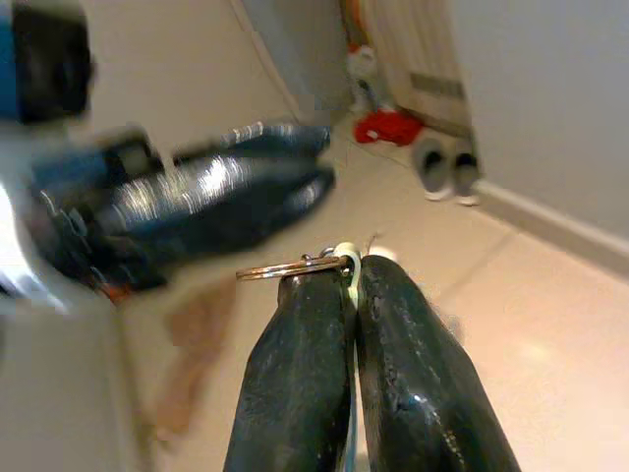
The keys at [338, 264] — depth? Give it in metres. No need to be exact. 0.09
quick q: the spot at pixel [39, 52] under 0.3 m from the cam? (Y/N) Y.
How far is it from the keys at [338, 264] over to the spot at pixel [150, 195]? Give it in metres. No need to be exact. 0.06
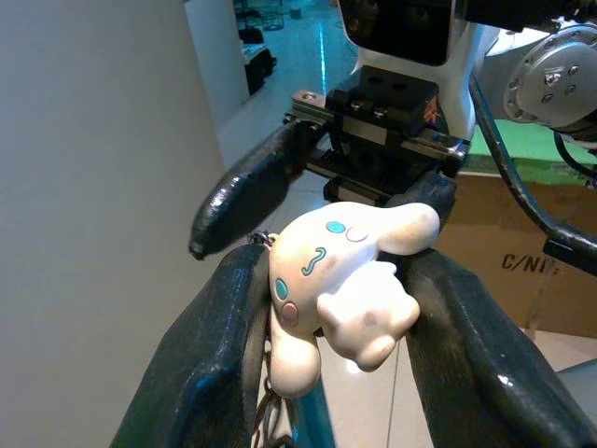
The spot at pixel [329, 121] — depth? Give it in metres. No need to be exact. 0.15
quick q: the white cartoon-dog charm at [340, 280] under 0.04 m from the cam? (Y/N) N.
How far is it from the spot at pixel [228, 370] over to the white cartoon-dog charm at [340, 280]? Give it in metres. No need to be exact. 0.03
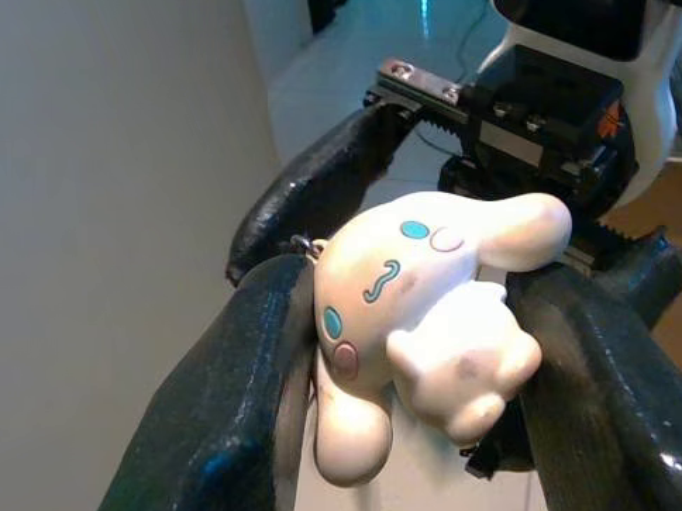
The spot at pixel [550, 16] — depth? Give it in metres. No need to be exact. 0.13
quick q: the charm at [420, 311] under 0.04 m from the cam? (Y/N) N.
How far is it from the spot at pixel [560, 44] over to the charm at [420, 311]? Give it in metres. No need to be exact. 0.09
